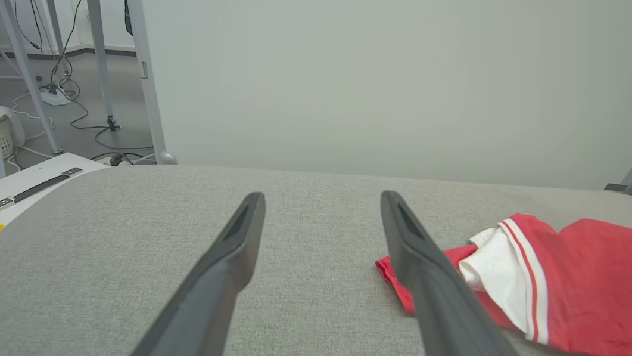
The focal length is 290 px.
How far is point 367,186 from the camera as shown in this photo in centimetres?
42.6

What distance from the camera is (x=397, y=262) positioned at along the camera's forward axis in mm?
89

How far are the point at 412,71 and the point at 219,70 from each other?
37.6 cm

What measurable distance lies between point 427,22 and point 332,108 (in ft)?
0.76

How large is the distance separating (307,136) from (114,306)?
478 millimetres

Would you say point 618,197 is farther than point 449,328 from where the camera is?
Yes

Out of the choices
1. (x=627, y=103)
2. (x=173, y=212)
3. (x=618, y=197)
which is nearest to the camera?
(x=173, y=212)

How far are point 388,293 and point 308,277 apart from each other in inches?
2.88

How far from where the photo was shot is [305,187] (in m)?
0.40

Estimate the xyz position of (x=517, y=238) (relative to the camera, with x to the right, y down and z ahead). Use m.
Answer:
(0.202, 0.061, 0.290)

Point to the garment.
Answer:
[591,286]

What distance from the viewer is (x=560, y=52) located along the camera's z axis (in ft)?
1.78

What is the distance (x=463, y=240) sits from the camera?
13.07 inches

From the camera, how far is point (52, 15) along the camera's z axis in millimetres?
1543

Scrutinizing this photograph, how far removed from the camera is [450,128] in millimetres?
623

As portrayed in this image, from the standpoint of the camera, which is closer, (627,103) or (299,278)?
(299,278)

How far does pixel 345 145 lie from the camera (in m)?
0.65

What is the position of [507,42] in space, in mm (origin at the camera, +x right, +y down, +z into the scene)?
(354, -251, 538)
